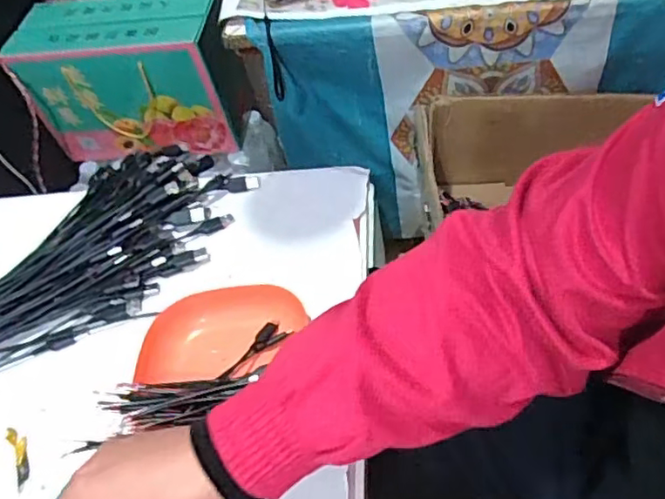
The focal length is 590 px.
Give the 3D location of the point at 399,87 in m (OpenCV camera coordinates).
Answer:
(0.100, -0.239, 0.851)

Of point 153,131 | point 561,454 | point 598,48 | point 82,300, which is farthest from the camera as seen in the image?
point 153,131

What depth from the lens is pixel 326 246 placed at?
1.904 feet

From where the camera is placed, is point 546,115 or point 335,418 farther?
point 546,115

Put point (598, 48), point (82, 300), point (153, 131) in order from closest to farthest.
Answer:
point (82, 300)
point (598, 48)
point (153, 131)

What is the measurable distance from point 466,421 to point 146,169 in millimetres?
440

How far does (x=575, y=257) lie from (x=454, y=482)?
310 mm

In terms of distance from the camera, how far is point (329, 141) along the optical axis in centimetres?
93.0

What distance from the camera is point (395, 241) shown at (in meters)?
1.12

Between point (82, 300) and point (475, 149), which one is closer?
point (82, 300)

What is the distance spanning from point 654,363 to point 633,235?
0.07 m

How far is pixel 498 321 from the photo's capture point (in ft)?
1.16

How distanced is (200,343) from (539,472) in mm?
311

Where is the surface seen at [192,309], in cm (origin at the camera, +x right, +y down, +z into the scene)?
(-11.7, 5.0, 52.1)

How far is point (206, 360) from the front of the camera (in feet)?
1.70

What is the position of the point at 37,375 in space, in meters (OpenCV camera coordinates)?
(-0.250, 0.108, 0.545)

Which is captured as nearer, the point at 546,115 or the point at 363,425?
the point at 363,425

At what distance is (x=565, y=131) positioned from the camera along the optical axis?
852mm

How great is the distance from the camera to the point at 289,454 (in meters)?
0.35

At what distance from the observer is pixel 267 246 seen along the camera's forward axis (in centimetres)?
59.4

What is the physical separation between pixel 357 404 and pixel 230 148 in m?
0.83

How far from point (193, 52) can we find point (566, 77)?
575 mm

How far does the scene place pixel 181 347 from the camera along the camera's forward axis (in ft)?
1.70
